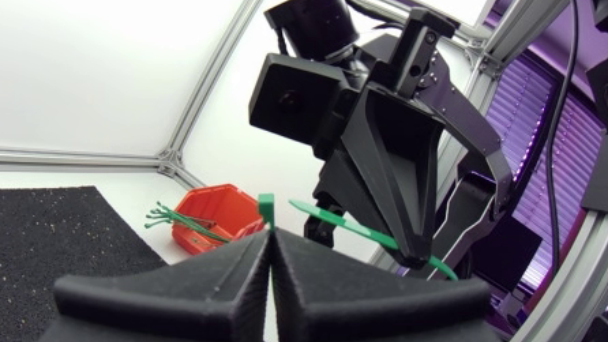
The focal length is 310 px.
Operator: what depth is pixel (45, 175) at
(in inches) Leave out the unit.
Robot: 19.8
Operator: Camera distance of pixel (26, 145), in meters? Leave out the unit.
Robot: 0.473
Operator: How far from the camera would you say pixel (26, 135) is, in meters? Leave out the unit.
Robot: 0.463
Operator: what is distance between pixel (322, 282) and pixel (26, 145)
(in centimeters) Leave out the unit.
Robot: 74.0
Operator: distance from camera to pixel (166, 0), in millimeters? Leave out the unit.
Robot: 627
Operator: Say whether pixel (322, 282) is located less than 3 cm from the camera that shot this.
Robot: Nope
